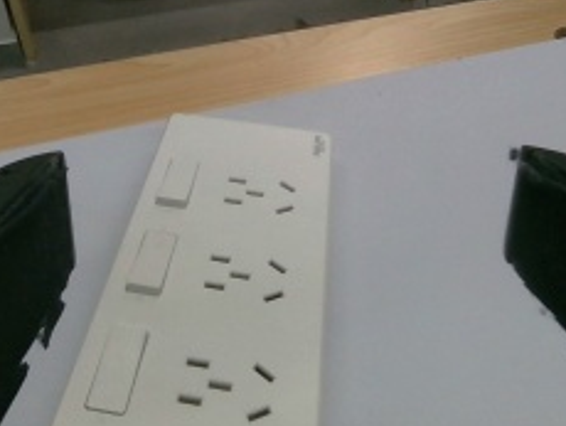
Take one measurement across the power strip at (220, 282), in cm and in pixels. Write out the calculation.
True size ≈ 8.4 cm
Edge pixels: (109, 277), (323, 287)
Apparent size = √((323 - 109)² + (287 - 277)²) = 214 px
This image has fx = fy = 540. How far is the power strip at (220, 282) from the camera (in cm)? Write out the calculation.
Depth = focal length × true size / apparent size = 540 × 8.4 / 214 = 21.2 cm
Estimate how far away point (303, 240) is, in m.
0.227
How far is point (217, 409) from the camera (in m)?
0.176
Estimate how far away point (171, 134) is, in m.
0.273
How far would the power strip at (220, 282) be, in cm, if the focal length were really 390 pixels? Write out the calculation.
Depth = focal length × true size / apparent size = 390 × 8.4 / 214 = 15.3 cm
